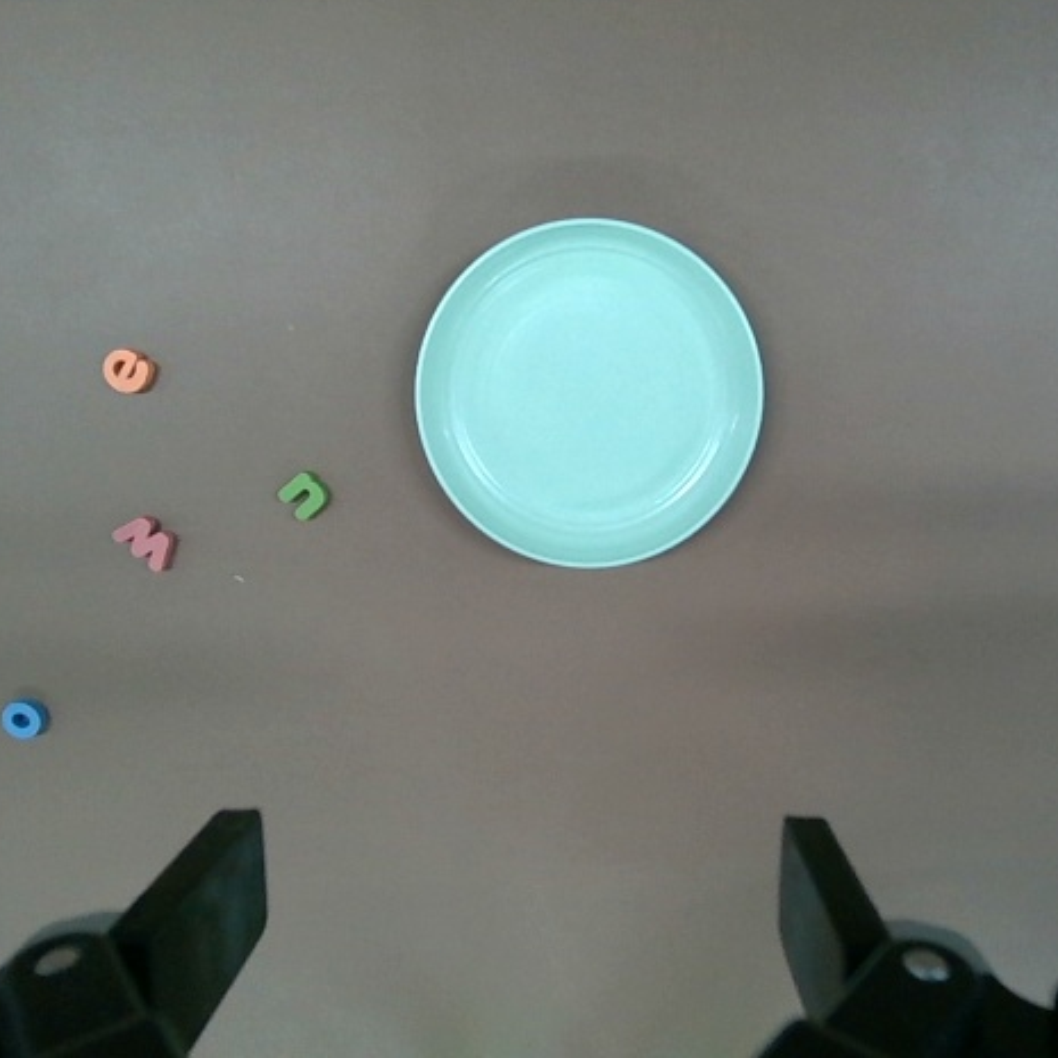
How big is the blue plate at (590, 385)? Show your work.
True size: about 19.8 cm
Edges: (589, 219), (589, 565)
Size in the image = 565 - 219 = 346 px
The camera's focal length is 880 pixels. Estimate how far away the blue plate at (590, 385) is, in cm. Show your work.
Distance from the camera = focal length * true size / size in the image = 880 * 19.8 / 346 = 50.4 cm
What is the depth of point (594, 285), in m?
0.509
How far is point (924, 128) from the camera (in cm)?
49.4
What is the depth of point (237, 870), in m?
0.139
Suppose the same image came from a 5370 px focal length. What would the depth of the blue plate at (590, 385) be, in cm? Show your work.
Distance from the camera = focal length * true size / size in the image = 5370 * 19.8 / 346 = 307.3 cm
